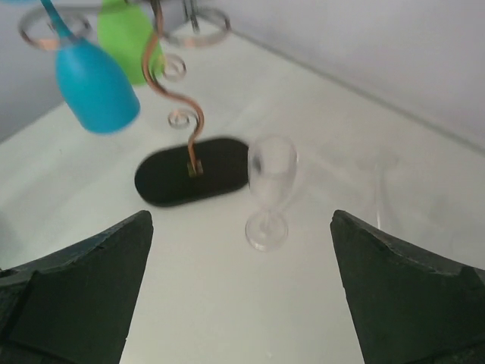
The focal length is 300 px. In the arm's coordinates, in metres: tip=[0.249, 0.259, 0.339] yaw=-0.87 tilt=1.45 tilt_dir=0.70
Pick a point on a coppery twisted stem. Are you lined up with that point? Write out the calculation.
Coppery twisted stem: pixel (152, 81)
Going straight down, the gripper lands at: (249, 312)
Offset right in the image ≈ -0.113 m
Offset up in the image ≈ 0.233 m
Image right, in the arm's axes = (cos(yaw), sin(yaw)) = (cos(-0.87), sin(-0.87)) = (0.645, -0.764)
Image up, in the arm's axes = (-sin(yaw), cos(yaw)) = (0.764, 0.645)
Move = offset right × image right + offset up × image up = -0.113 × (0.645, -0.764) + 0.233 × (0.764, 0.645) = (0.105, 0.237) m
New position = tip + move = (0.249, 0.259) + (0.105, 0.237) = (0.354, 0.496) m
Distance to move = √(0.105² + 0.237²) = 0.259 m
Lined up (within 0.02 m)? 0.259 ≥ 0.02, so no
